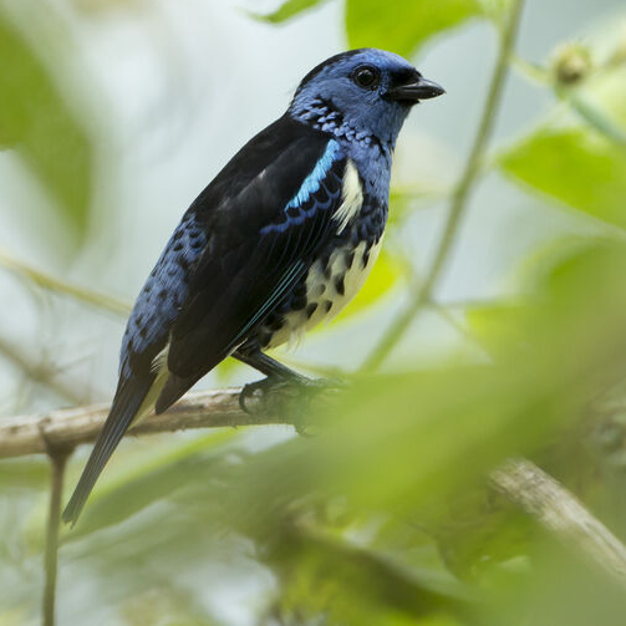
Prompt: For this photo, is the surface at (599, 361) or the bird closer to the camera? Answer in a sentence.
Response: The surface at (599, 361) is closer.

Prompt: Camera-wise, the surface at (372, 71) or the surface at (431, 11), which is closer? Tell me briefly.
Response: The surface at (431, 11), it seems.

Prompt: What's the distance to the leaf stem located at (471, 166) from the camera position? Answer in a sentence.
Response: I'd say 402 mm.

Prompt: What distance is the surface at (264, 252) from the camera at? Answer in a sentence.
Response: I'd say 401 mm.

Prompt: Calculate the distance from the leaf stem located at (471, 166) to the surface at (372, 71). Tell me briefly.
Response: Best guess: 60 mm.

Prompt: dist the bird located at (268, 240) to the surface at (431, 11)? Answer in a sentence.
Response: That's roughly 70 mm.

